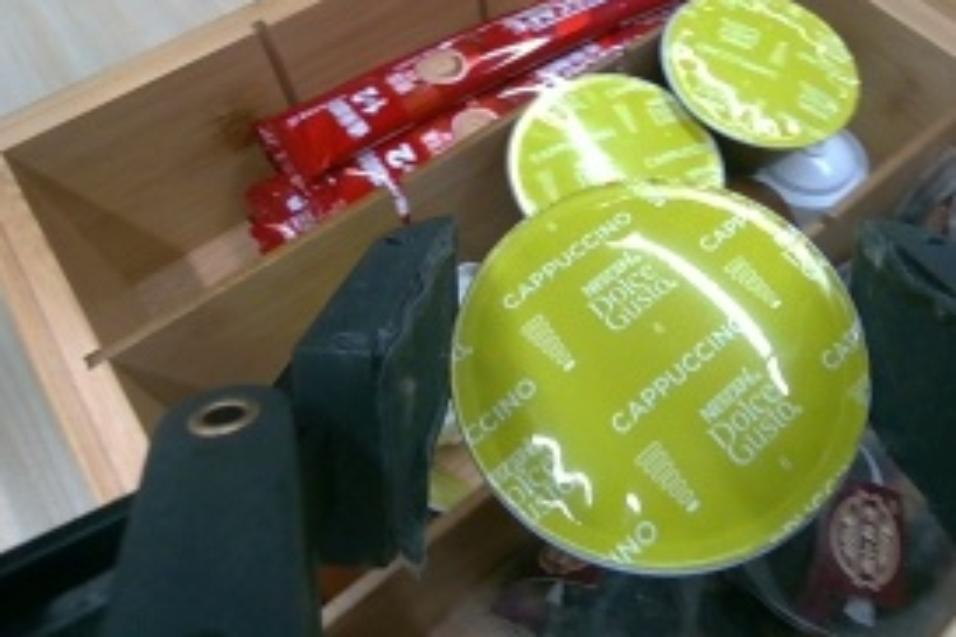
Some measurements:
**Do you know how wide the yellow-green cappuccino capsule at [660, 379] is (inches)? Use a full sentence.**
The true width of the yellow-green cappuccino capsule at [660, 379] is 1.9 in.

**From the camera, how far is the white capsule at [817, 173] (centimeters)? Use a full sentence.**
The range from the camera to the white capsule at [817, 173] is 22.1 cm.

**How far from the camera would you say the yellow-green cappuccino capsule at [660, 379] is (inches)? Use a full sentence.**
The distance between the lens and the yellow-green cappuccino capsule at [660, 379] is 3.4 in.

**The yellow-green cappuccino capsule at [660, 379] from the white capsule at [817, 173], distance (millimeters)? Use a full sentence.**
A straight line from the yellow-green cappuccino capsule at [660, 379] to the white capsule at [817, 173] would be 151 mm long.

